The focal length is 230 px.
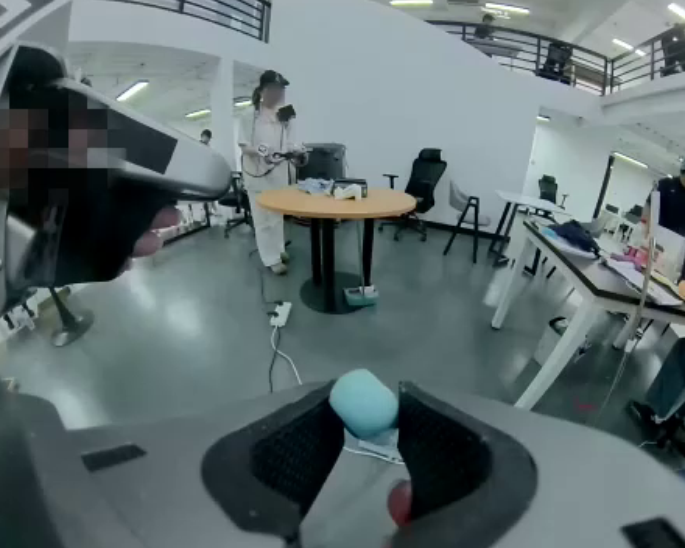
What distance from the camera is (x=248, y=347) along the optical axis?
1273 millimetres

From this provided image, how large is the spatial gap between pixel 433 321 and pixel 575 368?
976 mm

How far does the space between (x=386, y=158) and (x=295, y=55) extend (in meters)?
2.037

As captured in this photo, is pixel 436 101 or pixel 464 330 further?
pixel 436 101

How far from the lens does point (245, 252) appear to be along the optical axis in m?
2.322

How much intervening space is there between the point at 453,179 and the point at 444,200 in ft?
0.956

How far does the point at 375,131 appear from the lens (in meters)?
2.704

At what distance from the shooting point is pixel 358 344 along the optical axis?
50.92 inches

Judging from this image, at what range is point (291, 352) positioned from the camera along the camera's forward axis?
1.249 metres

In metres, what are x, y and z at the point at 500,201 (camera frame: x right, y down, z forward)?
(1.983, -0.923, 2.484)

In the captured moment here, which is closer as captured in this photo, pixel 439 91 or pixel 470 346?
pixel 470 346

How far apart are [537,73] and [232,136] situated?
519.1 centimetres

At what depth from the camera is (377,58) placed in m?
2.294

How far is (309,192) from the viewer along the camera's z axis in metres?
1.365

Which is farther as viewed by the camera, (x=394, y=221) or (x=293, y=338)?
(x=394, y=221)

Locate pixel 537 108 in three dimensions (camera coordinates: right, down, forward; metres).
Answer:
(2.286, -2.025, 1.856)

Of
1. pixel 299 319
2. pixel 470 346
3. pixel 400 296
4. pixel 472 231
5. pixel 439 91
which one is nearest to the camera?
pixel 470 346

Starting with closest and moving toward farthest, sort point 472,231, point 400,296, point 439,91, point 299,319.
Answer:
point 299,319, point 400,296, point 439,91, point 472,231

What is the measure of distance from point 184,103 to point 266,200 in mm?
6082

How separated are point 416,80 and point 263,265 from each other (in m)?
2.775

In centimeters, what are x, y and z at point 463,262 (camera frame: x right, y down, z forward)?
(120.3, -11.2, 215.3)

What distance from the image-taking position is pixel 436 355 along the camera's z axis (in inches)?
47.04

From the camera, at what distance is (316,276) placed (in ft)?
5.979
